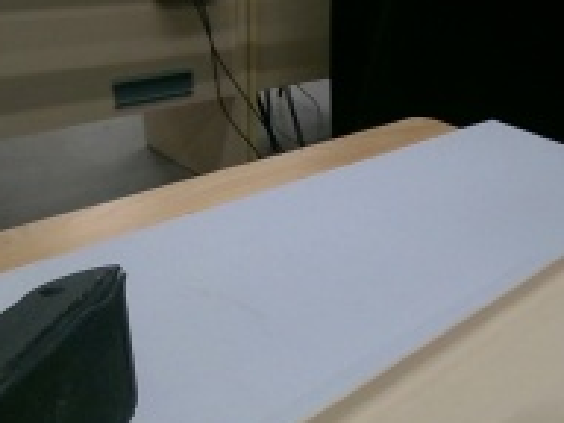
1. Distance of the spot at pixel (177, 321) from the lens?
[1] 70.4 cm [2] 133.9 cm [3] 37.0 cm
3
2. What distance separates the spot at pixel (80, 157) from the spot at pixel (177, 321)?
[1] 342.7 cm [2] 1144.2 cm [3] 187.6 cm [4] 626.2 cm
3
3. Can you tell if the spot at pixel (195, 163) is closer to the camera than the spot at pixel (80, 69)?
[1] Yes [2] No
2
4. Can you tell if the spot at pixel (339, 171) is closer to the camera than the spot at pixel (427, 368)?
[1] No [2] Yes
1
5. What's the camera's distance to the spot at pixel (80, 157)?
[1] 110.6 cm [2] 214.0 cm [3] 57.2 cm [4] 414.2 cm
2
